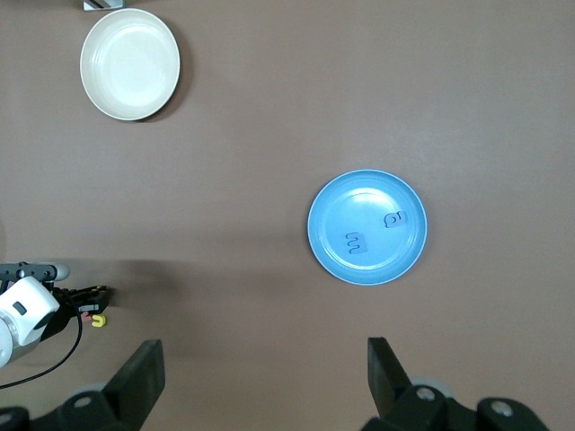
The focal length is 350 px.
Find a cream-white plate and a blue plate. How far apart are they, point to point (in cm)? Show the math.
Cream-white plate: pixel (130, 54), depth ≈ 64.7 cm
Blue plate: pixel (368, 220), depth ≈ 60.1 cm
Gap in the image plane ≈ 53.5 cm
Depth gap = 64.7 - 60.1 = 4.6 cm
Straight-line distance = sqrt(gap in the image plane^2 + depth gap^2) = sqrt(53.5^2 + 4.6^2) = 53.7 cm
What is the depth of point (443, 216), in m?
0.586
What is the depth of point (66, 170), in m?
0.693
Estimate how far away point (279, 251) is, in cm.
63.7
